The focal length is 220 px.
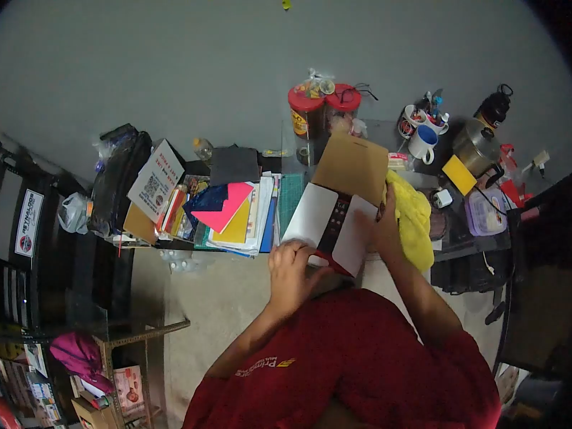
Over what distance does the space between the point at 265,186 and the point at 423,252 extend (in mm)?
614

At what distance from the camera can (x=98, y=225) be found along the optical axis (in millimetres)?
624

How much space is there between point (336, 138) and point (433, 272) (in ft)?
4.432

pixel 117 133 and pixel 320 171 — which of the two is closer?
pixel 320 171

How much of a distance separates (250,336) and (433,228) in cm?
80.0

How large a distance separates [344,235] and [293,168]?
0.553m

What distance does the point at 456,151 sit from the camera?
0.583 metres

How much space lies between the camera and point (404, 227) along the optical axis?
0.558 m

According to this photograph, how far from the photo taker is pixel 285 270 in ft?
1.287

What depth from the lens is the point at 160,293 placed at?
149.4 cm

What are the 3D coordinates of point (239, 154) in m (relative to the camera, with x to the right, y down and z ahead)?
(-0.195, -0.257, 0.898)

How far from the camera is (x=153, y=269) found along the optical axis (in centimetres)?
155.7

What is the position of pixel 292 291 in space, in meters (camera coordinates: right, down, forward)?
(0.012, 0.138, 0.379)

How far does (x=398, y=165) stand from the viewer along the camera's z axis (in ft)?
2.075

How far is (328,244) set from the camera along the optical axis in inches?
16.78

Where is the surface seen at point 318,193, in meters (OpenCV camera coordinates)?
(0.069, -0.044, 0.461)

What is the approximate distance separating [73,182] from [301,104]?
6.600 ft

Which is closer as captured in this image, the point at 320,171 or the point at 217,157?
the point at 320,171

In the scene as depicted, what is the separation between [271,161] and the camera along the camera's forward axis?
0.959 m

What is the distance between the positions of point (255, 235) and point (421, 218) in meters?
0.560
